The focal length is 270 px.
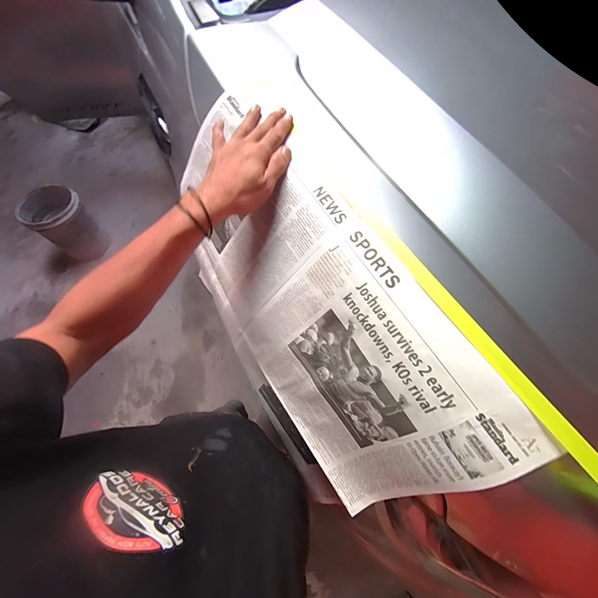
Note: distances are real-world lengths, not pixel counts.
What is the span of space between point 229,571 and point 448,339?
0.974ft

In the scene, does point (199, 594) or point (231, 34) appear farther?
point (231, 34)

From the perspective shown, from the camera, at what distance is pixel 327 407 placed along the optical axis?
395mm

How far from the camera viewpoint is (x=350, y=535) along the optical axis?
1046 mm

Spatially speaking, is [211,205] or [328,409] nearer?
[211,205]

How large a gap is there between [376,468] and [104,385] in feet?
4.801

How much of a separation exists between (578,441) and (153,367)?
1582 mm

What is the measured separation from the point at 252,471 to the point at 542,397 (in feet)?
1.137

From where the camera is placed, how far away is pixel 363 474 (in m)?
0.382

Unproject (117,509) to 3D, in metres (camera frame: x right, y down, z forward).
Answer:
(-0.137, 0.159, 0.205)

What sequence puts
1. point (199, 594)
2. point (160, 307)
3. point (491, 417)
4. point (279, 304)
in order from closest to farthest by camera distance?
point (199, 594) < point (491, 417) < point (279, 304) < point (160, 307)

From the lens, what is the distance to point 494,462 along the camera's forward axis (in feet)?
0.890

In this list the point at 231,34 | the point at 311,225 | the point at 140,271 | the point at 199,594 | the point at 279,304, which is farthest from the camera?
the point at 231,34

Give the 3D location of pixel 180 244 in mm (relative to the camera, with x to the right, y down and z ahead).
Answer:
(-146, -68, 338)

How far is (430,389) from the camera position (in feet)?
0.974

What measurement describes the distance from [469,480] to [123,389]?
1.548m

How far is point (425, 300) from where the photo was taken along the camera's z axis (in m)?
0.309

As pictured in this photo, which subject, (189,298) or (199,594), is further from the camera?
(189,298)

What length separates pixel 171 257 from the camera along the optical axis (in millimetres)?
339

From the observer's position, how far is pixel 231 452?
0.367 metres

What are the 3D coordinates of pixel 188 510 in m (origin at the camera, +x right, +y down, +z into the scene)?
(-0.097, 0.187, 0.240)

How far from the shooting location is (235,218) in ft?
1.437

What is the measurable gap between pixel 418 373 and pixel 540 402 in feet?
0.388
